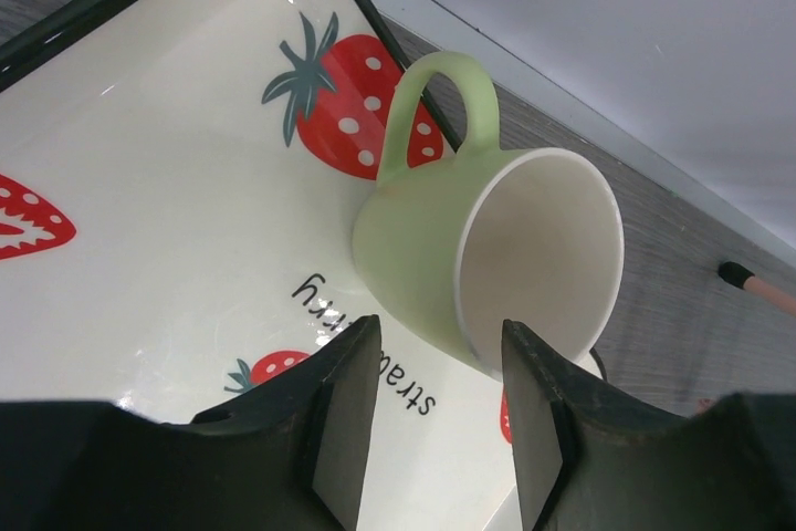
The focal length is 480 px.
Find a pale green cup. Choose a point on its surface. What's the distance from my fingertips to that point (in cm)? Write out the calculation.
Where the fingertips would meet: at (437, 326), depth ≈ 14.9 cm
Pale green cup: at (488, 229), depth ≈ 22.0 cm
Ahead = object depth − fingertip depth = 22.0 − 14.9 = 7.1 cm
Right of the fingertips ≈ 2.2 cm
Down from the fingertips ≈ -3.5 cm
Straight-line distance = √(ahead² + right² + down²) = √(7.1² + 2.2² + (-3.5)²) = 8.2 cm
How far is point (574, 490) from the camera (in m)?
0.064
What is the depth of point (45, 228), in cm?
16.4
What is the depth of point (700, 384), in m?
0.456
